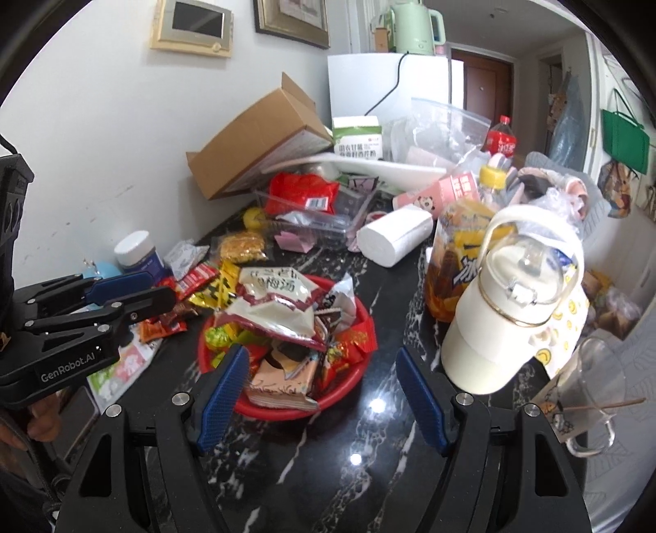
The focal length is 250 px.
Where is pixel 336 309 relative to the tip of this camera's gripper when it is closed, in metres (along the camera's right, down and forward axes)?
(0.012, -0.009, 0.110)

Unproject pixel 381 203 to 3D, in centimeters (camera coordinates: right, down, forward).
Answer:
(14.1, -18.5, 57.6)

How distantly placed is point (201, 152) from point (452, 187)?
0.464 meters

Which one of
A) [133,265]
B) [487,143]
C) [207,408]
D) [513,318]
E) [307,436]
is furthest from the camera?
[487,143]

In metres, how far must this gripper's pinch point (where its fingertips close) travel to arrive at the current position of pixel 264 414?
0.098

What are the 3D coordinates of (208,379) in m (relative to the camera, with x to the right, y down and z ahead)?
(-0.043, 0.038, 0.084)

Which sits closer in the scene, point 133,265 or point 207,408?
point 207,408

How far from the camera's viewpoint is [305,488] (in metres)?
0.171

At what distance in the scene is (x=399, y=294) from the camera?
356 mm

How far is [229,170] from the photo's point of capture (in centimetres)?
39.1

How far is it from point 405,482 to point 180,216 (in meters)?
0.589

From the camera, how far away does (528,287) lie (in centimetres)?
13.7

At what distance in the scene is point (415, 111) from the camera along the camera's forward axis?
0.430 m

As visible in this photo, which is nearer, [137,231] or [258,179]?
[137,231]

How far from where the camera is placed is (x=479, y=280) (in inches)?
7.39

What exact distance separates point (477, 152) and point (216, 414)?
0.586 meters

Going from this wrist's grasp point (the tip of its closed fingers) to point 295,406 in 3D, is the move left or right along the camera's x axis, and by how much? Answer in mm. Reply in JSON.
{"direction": "left", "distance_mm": 22}

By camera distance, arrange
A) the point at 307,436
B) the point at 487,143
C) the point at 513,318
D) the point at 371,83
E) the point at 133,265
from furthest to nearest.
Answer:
the point at 371,83
the point at 487,143
the point at 133,265
the point at 307,436
the point at 513,318

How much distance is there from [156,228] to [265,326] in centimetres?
39.6

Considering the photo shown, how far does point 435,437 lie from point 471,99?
12.888 feet

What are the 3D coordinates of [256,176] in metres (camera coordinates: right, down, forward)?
(-0.134, -0.211, 0.471)

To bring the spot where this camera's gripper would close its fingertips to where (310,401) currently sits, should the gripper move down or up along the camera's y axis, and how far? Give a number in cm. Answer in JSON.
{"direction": "down", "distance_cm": 5.3}

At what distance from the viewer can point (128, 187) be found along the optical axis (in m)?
0.338

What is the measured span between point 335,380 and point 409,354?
123 millimetres

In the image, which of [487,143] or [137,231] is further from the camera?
[487,143]

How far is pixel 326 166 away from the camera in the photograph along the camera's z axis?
0.519 metres

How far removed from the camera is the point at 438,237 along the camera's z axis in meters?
0.270
